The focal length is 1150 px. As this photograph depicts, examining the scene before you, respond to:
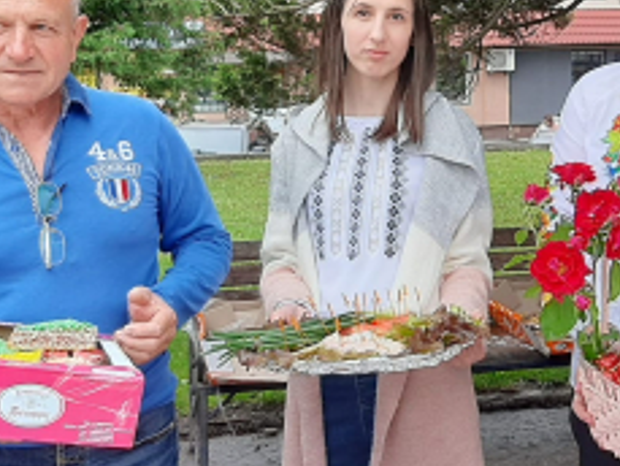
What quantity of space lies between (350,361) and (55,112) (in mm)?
813

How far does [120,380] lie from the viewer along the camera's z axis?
6.72ft

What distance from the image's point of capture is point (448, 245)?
9.10 ft

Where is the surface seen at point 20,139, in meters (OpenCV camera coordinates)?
(-0.59, -0.19, 2.45)

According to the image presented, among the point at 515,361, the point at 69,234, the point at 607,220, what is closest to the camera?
the point at 607,220

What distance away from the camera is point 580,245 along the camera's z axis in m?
2.05

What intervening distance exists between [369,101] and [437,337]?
0.67 m

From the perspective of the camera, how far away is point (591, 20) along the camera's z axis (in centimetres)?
2921

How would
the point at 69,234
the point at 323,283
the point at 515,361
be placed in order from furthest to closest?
the point at 515,361, the point at 323,283, the point at 69,234

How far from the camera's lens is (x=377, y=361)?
2407 mm

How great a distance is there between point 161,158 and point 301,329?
49 centimetres

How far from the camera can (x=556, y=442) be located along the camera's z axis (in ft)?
19.6

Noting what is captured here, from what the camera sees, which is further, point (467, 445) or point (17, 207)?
point (467, 445)

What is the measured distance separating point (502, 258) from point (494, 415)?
0.96 metres

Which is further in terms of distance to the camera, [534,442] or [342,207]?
[534,442]

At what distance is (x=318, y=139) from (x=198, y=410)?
2758 millimetres

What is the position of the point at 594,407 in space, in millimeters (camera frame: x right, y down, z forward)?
(513, 316, 2056)

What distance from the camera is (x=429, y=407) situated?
9.37 feet

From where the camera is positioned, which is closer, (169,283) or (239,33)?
(169,283)

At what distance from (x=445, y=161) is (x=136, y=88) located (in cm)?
1764

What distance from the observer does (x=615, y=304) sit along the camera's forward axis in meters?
2.50

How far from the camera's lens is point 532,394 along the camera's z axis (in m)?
6.74

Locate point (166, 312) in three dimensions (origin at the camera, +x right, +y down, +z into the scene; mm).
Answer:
(-286, 160, 2384)
